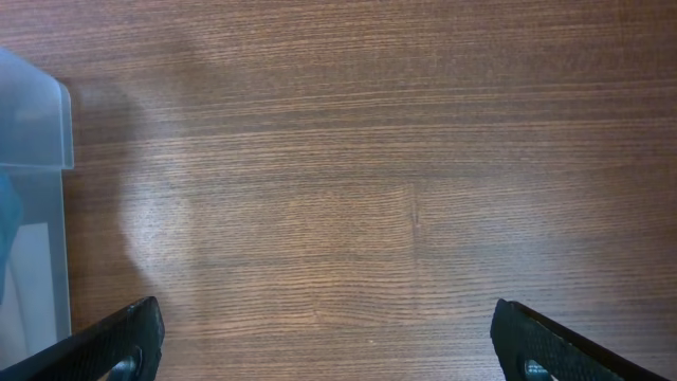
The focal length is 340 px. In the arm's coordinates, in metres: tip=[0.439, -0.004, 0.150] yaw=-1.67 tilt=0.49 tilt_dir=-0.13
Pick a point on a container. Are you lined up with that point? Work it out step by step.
Container: at (36, 128)
Where the gripper would land: (332, 250)
Gap right in the picture ≈ -0.200 m
Gap up in the picture ≈ 0.083 m
Picture right, in the arm's axes = (cos(yaw), sin(yaw)) = (cos(-1.67), sin(-1.67)) = (-0.099, -0.995)
Picture up, in the arm's axes = (-sin(yaw), cos(yaw)) = (0.995, -0.099)
Move = gap right · picture right + gap up · picture up = -0.200 · (-0.099, -0.995) + 0.083 · (0.995, -0.099) = (0.102, 0.191) m
New position = tip + move = (0.439, -0.004) + (0.102, 0.191) = (0.541, 0.187) m
Distance to move = √(0.102² + 0.191²) = 0.217 m
Lined up (within 0.02 m)? 0.217 ≥ 0.02, so no
